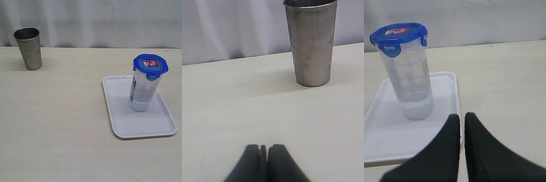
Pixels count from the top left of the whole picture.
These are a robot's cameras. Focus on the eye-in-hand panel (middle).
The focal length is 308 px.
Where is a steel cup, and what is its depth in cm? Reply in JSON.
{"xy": [311, 37], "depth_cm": 48.8}
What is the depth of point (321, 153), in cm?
39.9
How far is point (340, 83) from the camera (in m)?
0.545
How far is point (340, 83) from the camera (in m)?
0.547
